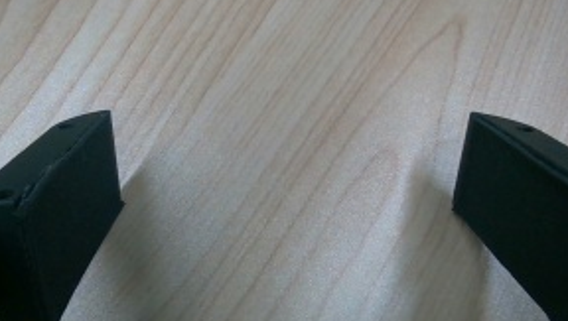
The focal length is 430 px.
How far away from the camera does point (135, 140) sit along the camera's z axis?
104 millimetres

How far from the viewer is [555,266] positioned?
74mm

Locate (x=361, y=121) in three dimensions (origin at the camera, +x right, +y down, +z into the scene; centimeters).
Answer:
(2.0, -1.0, 11.1)

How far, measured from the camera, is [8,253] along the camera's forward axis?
5.9 cm

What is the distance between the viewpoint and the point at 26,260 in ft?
0.196

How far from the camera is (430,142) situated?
11.0 cm

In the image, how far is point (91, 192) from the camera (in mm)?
76

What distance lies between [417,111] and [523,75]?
33 mm

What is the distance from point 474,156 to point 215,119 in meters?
0.060

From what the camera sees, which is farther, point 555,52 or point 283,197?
point 555,52

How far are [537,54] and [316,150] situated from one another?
7.1 cm

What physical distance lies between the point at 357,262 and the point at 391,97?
1.75 inches

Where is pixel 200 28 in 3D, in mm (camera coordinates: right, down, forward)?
(-24, -38, 119)

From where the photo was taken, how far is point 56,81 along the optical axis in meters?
0.109

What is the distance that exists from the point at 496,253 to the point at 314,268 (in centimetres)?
3.6

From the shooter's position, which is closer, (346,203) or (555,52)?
(346,203)

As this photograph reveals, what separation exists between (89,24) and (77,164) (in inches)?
2.50

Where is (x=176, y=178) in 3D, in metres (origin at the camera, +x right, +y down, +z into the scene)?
(-0.026, 0.004, 0.102)

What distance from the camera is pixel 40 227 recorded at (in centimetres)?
6.2

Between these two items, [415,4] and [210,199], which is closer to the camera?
[210,199]

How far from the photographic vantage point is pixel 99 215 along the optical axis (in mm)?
80
